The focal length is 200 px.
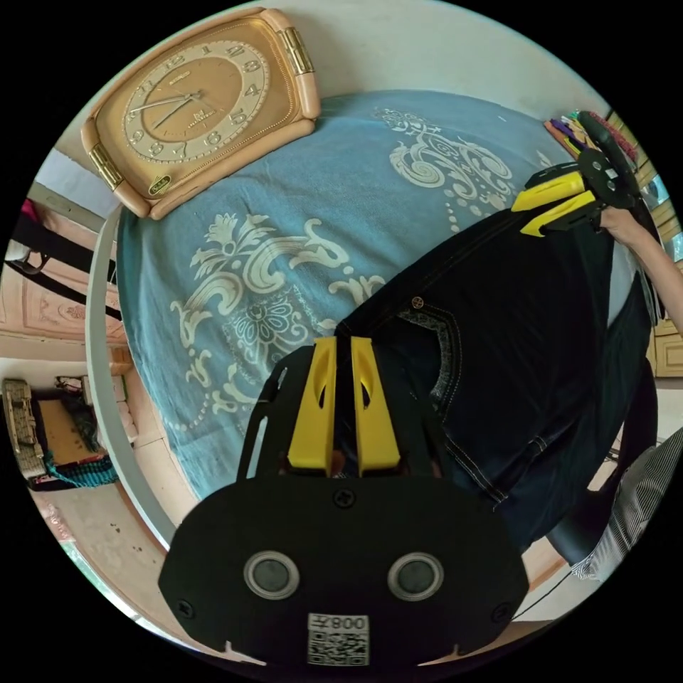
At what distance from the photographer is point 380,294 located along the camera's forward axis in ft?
0.790

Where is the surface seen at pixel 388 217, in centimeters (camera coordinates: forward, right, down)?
(27.4, 7.2, -20.5)

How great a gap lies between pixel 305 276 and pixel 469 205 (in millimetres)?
323

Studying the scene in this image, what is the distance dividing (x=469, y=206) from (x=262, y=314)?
1.325ft

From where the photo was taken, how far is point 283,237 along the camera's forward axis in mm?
283

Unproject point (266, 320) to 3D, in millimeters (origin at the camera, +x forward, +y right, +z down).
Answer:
(278, -113, -39)

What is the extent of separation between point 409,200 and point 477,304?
8.06 inches

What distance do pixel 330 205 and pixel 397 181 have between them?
0.133 m

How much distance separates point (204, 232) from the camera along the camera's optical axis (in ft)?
0.974

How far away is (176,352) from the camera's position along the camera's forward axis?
28.5 cm

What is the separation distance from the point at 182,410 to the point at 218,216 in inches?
14.74

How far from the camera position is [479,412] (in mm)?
233

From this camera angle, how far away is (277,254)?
0.925 feet

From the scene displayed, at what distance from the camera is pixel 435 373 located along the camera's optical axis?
0.242 meters

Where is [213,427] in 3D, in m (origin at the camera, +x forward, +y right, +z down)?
(0.274, -0.216, 0.133)

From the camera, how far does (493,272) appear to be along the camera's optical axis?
0.238m

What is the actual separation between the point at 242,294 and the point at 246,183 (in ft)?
0.831

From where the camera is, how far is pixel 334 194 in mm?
281
